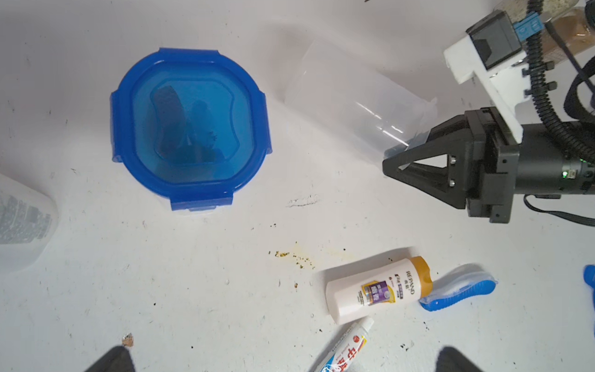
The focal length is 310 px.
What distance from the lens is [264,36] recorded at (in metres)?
0.37

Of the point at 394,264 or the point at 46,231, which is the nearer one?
the point at 46,231

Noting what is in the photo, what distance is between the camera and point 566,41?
17.19 inches

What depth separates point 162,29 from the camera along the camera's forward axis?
32.4 centimetres

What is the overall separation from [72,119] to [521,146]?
1.257ft

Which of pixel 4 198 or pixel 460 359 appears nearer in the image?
pixel 460 359

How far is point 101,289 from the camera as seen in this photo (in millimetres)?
262

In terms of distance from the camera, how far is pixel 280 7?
383mm

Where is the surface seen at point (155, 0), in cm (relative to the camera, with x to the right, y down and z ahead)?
(-15.7, -19.2, 32.8)

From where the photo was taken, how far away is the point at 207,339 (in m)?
0.29

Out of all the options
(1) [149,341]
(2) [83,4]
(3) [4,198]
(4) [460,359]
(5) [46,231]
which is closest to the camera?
(4) [460,359]

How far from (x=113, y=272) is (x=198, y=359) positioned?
10.7 cm

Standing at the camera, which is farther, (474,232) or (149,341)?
(474,232)

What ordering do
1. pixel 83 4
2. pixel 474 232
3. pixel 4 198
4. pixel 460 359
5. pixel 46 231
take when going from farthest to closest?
1. pixel 474 232
2. pixel 83 4
3. pixel 46 231
4. pixel 4 198
5. pixel 460 359

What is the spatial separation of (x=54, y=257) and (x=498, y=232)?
1.657 ft

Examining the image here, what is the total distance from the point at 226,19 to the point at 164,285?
28.2 centimetres

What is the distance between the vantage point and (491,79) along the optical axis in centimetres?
23.7

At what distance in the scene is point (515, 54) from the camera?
22.1 cm

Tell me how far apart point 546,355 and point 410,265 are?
0.23 m

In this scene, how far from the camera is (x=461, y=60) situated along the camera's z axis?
0.776 ft

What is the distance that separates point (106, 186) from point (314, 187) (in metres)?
0.21

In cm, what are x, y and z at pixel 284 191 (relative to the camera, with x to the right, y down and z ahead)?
(-1.4, 0.7, 34.0)

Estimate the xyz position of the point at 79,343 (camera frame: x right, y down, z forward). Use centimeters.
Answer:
(-18.6, 12.6, 25.0)
